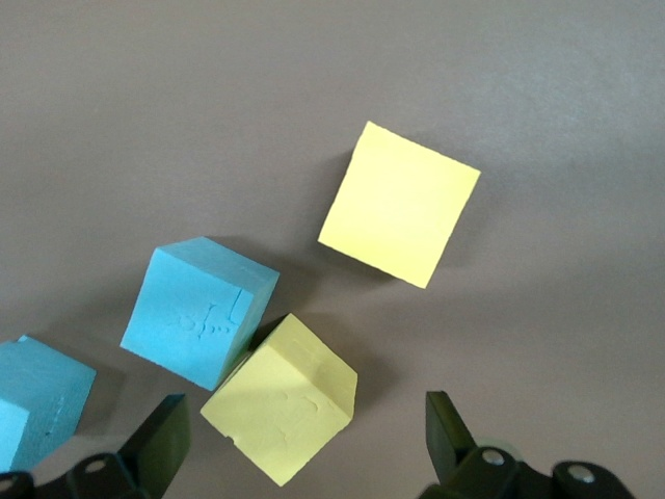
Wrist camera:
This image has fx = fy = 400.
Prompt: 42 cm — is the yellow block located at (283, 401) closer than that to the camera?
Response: yes

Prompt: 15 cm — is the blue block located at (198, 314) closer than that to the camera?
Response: no

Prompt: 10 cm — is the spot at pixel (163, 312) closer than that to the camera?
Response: no

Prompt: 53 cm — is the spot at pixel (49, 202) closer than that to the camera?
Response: yes

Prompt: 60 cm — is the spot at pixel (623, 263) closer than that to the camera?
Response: yes

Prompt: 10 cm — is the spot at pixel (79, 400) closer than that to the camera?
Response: no

